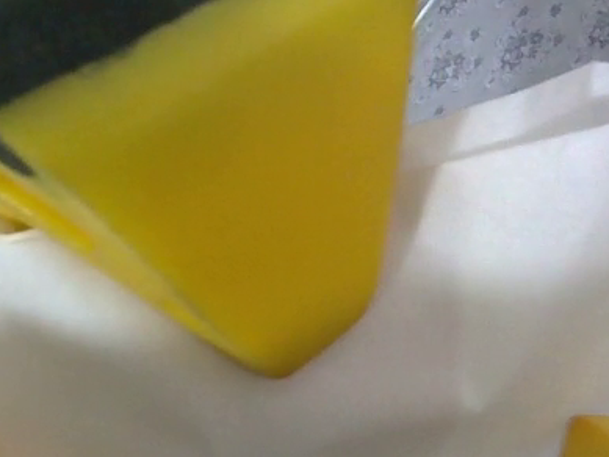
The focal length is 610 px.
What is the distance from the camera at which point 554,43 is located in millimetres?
607

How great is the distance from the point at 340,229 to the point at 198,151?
21 mm

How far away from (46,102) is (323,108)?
0.021m

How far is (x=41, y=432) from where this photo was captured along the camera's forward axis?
91 mm

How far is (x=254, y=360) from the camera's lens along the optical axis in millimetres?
63

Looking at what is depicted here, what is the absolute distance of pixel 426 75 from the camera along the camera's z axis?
70.9 cm

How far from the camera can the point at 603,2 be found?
579 millimetres

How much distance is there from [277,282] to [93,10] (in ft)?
0.096

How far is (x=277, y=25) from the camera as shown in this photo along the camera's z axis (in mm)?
41

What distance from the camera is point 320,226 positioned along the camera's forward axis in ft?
0.184

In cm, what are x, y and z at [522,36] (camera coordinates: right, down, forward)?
(22.1, -19.6, 63.2)

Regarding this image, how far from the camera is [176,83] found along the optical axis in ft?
0.126

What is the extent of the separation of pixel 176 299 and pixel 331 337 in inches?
0.98

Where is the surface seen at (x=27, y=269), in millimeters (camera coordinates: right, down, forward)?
(-38, 6, 81)

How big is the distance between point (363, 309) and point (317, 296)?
0.43 inches

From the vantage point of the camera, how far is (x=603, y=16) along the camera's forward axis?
57.7 centimetres

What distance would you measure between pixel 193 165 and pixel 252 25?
0.40 inches

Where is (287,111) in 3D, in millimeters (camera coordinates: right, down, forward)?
(-1, -9, 45)
